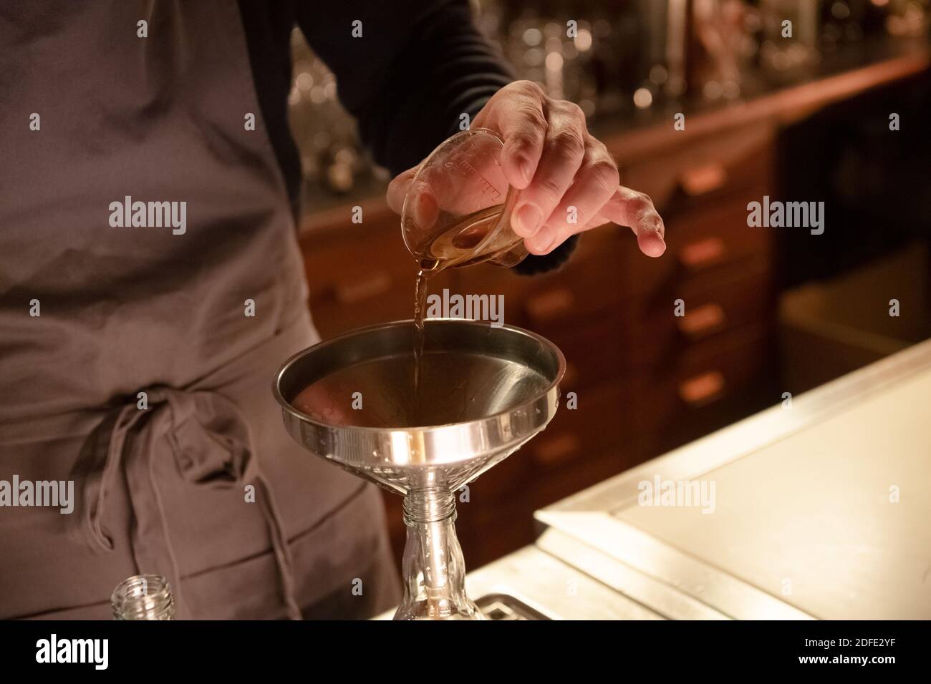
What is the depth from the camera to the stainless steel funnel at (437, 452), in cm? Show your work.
Edges: (426, 320), (426, 620)
Physical size parallel to the image plane ≈ 21.2 cm
Apparent size = 620 − 320 = 300 px
Focal length ≈ 1070 px
Depth = focal length × physical size / apparent size = 1070 × 21.2 / 300 = 75.6 cm
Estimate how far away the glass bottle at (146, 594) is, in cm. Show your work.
Edges: (110, 598), (173, 598)
Physical size parallel to the image plane ≈ 4.3 cm
Apparent size = 173 − 110 = 63 px
Depth = focal length × physical size / apparent size = 1070 × 4.3 / 63 = 73.0 cm
